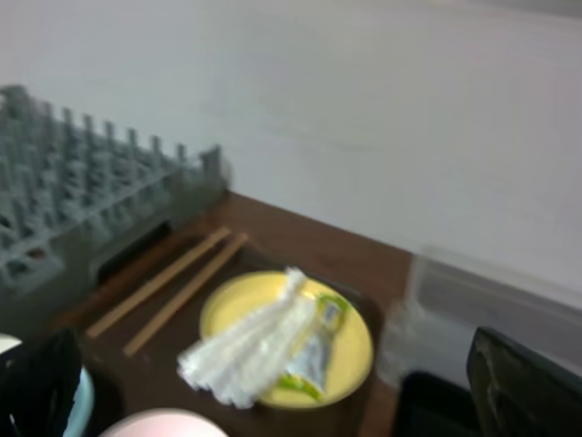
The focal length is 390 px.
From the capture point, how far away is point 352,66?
0.56 metres

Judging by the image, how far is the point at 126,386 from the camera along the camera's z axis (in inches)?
14.21

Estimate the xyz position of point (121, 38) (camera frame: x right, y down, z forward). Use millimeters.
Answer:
(-301, -321, 680)

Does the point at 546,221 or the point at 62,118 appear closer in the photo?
the point at 546,221

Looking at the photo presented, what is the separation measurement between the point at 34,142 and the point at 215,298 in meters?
0.53

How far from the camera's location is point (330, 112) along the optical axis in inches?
23.72

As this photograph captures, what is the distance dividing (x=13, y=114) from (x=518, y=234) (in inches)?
37.46

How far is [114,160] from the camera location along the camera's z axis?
2.397 ft

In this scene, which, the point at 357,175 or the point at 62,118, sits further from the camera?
the point at 62,118

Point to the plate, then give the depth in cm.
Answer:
(347, 352), 42.8 cm

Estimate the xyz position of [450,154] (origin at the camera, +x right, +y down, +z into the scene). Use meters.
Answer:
(0.224, -0.090, 0.566)

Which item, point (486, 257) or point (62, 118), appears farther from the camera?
point (62, 118)

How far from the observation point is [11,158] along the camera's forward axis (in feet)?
2.20

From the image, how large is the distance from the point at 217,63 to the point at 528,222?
1.723ft

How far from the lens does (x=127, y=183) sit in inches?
26.58

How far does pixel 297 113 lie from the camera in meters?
0.62

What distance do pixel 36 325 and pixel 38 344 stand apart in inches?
15.25

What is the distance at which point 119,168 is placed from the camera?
2.345 feet
